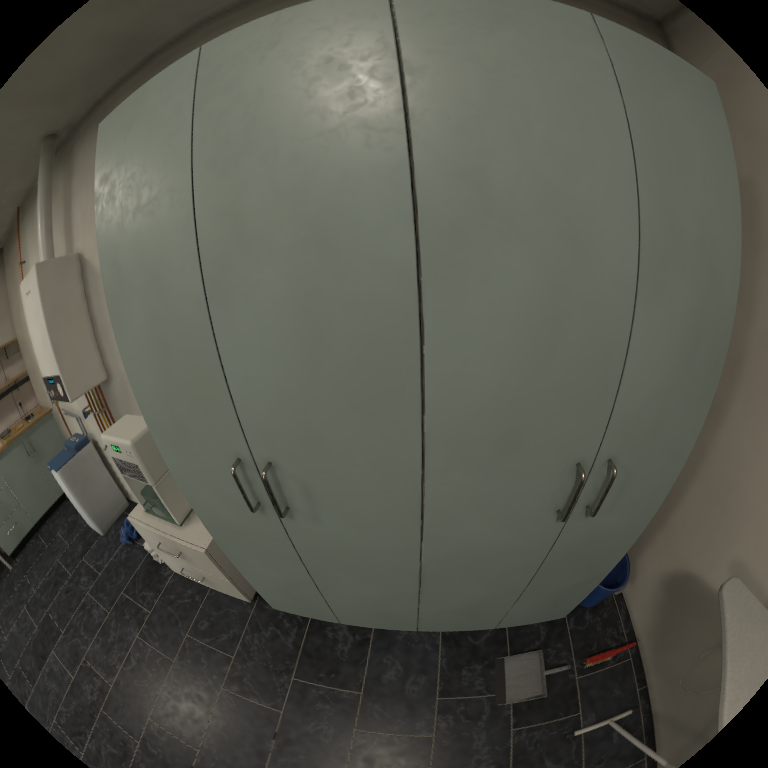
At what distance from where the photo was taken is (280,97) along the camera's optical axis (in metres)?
0.26

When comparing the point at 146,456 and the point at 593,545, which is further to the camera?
the point at 146,456

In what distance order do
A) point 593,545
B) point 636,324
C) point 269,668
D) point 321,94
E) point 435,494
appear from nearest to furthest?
point 321,94
point 636,324
point 435,494
point 593,545
point 269,668

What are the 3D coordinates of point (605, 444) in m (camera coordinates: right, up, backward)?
(0.426, -0.116, -0.440)

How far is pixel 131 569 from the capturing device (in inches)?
44.91

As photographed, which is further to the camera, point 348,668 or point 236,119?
point 348,668

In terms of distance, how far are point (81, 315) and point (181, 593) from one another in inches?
64.38

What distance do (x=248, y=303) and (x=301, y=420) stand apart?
0.22 m

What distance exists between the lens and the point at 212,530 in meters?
0.76

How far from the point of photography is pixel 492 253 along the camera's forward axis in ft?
1.11

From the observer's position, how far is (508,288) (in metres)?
0.36

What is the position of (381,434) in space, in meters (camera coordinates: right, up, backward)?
(-0.004, -0.085, -0.485)

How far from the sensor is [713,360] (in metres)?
0.32

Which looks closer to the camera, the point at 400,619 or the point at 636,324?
the point at 636,324

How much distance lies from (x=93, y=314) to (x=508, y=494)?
6.256ft

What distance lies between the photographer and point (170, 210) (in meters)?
0.35

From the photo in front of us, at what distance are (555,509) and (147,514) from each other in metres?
1.67

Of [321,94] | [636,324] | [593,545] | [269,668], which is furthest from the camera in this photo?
[269,668]

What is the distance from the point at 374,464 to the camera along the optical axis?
517 millimetres

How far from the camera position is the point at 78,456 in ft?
4.08

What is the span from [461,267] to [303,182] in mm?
247

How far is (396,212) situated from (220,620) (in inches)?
72.25

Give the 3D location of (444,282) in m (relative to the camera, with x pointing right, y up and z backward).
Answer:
(0.080, 0.135, -0.365)
